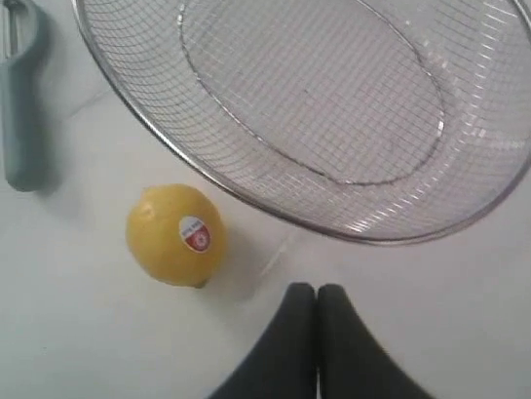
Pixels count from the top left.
Question: Before I do anything, I need to know how wide the lemon is. Use cm.
Answer: 6 centimetres

Question: Ranking the pale teal peeler and the lemon by distance from the camera, which comes out farther?
Answer: the pale teal peeler

